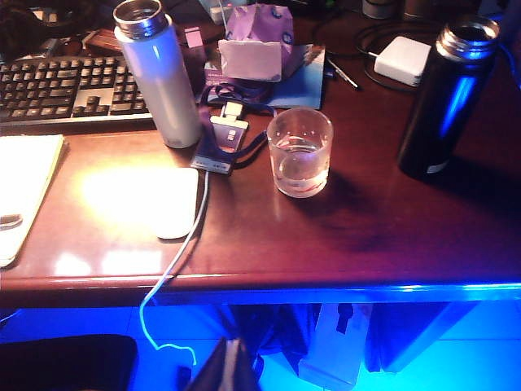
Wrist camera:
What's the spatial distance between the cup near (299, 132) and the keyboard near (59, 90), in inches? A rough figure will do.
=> 16 inches
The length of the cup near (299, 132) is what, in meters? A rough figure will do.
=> 0.12 meters
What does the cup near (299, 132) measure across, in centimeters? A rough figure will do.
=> 7 centimeters
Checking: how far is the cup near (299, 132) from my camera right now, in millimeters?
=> 487 millimeters
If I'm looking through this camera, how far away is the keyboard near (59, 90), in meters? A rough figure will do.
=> 0.61 meters
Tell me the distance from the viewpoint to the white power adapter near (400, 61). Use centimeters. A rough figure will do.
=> 60 centimeters
